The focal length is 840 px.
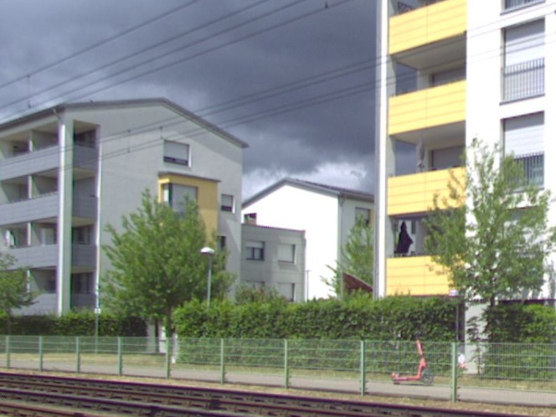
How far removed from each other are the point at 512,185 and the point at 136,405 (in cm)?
1149

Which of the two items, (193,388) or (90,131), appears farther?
(90,131)

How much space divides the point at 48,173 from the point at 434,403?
129ft

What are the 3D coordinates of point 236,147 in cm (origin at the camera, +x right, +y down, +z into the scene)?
(-254, -386, 5787)

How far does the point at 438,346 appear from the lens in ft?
73.0

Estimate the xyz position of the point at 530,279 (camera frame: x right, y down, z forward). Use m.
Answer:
(6.47, 1.72, 20.74)

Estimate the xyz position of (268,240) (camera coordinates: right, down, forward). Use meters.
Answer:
(-0.55, 2.22, 59.65)

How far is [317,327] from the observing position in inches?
1033

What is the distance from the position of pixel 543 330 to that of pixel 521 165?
21.8 feet

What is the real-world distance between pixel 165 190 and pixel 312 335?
94.3ft

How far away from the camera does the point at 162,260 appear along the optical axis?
34064 millimetres

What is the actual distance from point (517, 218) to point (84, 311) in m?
33.2

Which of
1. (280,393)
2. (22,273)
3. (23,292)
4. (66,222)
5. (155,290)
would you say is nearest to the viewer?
(280,393)

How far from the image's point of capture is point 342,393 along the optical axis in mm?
20008

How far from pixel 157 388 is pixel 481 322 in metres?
8.92

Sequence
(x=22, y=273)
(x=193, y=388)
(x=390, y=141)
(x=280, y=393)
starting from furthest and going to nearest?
(x=22, y=273)
(x=390, y=141)
(x=193, y=388)
(x=280, y=393)

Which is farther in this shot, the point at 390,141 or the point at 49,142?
the point at 49,142

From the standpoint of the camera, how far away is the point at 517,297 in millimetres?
22058

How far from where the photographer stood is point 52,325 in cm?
4622

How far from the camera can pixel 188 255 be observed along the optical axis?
1320 inches

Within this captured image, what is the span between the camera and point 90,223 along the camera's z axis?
50945mm

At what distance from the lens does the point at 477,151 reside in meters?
25.9

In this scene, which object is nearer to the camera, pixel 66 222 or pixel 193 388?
pixel 193 388
